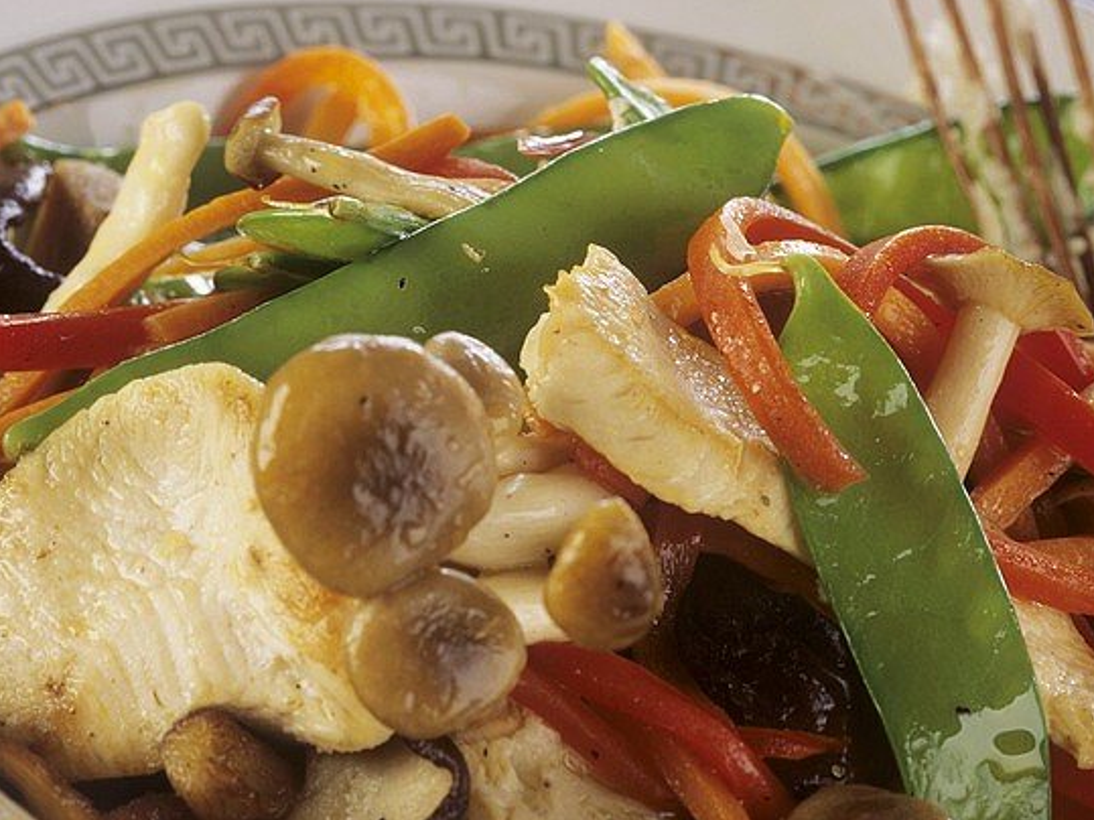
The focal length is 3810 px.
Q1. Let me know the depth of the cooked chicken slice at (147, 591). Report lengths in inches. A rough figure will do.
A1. 14 inches

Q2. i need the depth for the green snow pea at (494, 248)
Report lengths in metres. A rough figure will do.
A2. 0.38 metres

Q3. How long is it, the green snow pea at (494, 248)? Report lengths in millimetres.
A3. 85 millimetres

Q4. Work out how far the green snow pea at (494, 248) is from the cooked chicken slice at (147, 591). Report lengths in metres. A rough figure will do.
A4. 0.05 metres

